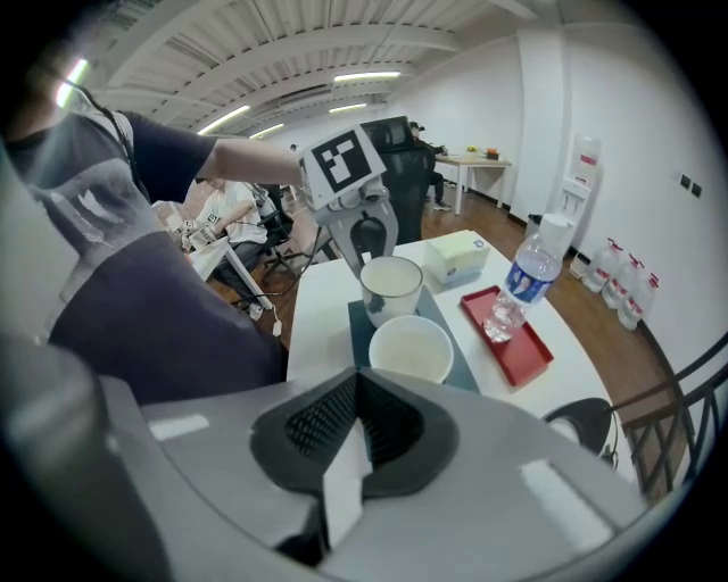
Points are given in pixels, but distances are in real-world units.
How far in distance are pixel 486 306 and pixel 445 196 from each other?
9.904 feet

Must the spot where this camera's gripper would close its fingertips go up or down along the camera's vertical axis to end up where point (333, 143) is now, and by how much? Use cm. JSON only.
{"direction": "up", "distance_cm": 19.4}

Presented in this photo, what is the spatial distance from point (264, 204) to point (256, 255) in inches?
18.61

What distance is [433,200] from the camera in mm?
2442

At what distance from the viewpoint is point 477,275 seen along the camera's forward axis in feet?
1.26

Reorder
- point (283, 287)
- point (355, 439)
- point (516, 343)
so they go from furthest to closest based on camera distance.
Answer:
point (283, 287)
point (516, 343)
point (355, 439)

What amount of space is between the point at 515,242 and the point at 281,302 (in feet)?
8.49

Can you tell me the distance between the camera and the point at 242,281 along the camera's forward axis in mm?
1290

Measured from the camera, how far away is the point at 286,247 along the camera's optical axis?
2159 mm

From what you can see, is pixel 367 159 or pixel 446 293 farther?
pixel 446 293

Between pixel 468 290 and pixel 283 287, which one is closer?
pixel 468 290

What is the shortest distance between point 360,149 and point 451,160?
2479 millimetres

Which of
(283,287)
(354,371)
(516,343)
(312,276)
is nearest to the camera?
(354,371)

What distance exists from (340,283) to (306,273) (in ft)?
0.44

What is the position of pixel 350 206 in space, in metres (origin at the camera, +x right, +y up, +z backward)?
(-0.013, 0.096, -0.196)

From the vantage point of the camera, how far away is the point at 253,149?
21.2 cm

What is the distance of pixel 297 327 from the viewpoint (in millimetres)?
377

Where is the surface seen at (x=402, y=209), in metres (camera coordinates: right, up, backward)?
(0.213, 0.399, -0.842)

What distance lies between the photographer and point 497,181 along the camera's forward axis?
6.383 ft

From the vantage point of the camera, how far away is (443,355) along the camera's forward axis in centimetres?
15.4

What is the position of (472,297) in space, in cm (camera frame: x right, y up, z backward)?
(24.2, -2.5, -33.5)

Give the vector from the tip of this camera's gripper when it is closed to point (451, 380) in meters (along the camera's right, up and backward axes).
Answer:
(0.121, -0.067, -0.081)

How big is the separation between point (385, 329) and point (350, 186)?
0.16 meters

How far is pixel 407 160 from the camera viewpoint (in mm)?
685

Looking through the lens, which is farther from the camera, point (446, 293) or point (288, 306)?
point (288, 306)

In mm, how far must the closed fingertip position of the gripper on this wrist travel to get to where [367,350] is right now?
141

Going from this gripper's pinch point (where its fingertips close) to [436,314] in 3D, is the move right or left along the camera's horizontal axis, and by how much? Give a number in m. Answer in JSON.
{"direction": "right", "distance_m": 0.127}
